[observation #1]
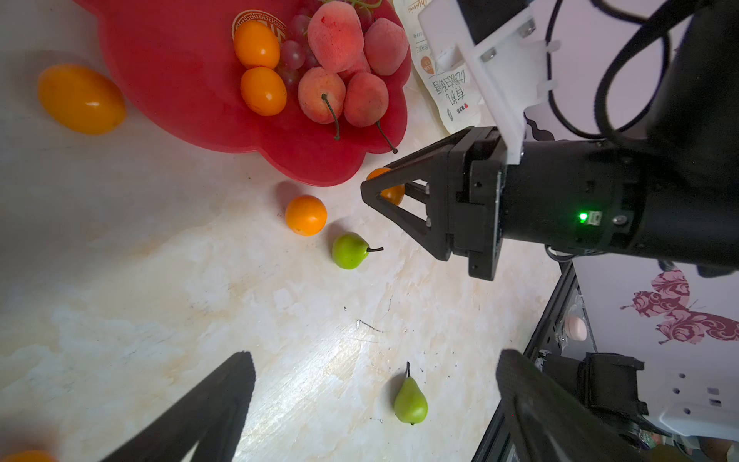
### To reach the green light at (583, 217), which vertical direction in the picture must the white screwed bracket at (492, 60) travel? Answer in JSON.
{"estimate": "down"}

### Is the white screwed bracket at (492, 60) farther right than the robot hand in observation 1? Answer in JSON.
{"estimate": true}

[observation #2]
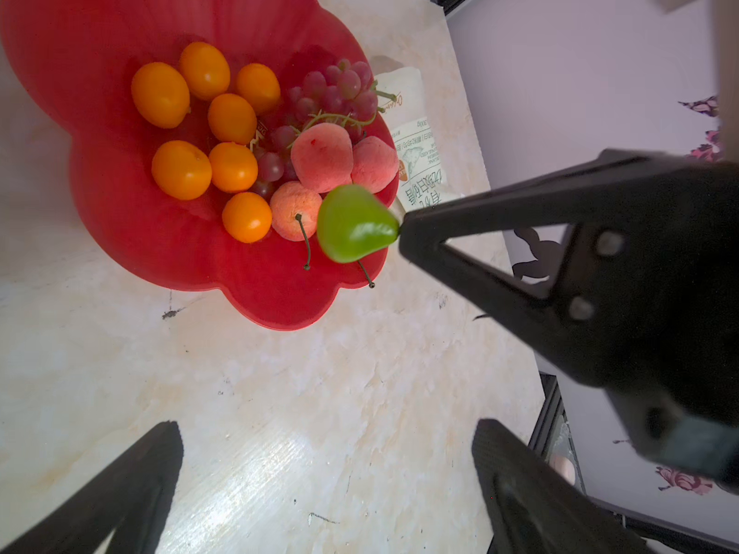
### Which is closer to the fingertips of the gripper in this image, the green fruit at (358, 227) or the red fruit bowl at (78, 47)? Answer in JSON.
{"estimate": "green fruit"}

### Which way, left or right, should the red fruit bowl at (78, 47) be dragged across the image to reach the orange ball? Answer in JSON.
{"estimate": "right"}

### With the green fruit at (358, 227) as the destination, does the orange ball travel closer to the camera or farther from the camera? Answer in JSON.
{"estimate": "closer"}

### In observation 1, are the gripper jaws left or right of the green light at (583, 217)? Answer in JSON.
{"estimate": "left"}

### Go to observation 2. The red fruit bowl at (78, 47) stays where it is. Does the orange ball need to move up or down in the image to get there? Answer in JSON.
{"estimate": "up"}

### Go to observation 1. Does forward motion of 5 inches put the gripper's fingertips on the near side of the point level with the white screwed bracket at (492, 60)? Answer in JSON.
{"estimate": false}

